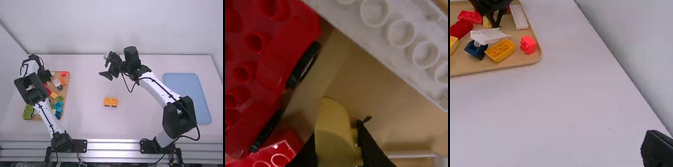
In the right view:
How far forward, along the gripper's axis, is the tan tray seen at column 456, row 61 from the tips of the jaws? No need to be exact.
Around 14in to go.

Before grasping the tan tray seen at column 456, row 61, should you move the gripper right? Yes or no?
No

